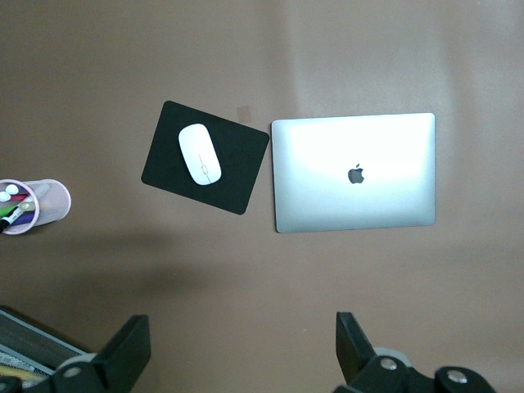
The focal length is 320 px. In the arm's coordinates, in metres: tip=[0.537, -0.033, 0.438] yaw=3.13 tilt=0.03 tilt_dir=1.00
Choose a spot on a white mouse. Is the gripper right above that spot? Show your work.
White mouse: at (201, 159)
Where the gripper would land: (262, 206)
Offset right in the image ~ -0.109 m
Offset up in the image ~ 0.093 m
Image right, in the arm's axes = (cos(yaw), sin(yaw)) = (cos(3.13), sin(3.13)) = (-1.000, 0.012)
Image up, in the arm's axes = (-sin(yaw), cos(yaw)) = (-0.012, -1.000)
Move = offset right * image right + offset up * image up = -0.109 * (-1.000, 0.012) + 0.093 * (-0.012, -1.000) = (0.108, -0.094) m
Goal = tip + move = (0.537, -0.033) + (0.108, -0.094) = (0.645, -0.127) m
Distance to move = sqrt(0.108**2 + (-0.094)**2) = 0.143 m
Lined up (within 0.02 m)? 0.143 >= 0.02, so no
